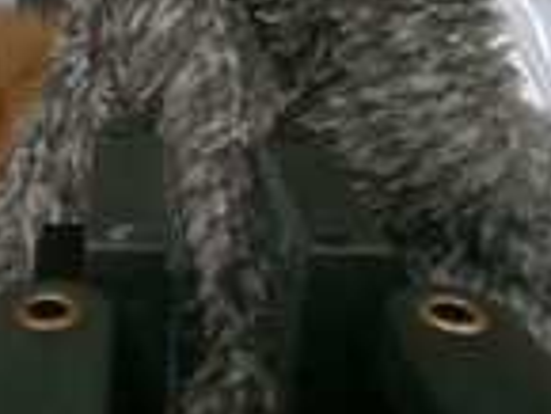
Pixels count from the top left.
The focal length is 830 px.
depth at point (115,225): 74 millimeters.
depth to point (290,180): 83 millimeters.
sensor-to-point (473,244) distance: 102 millimeters.
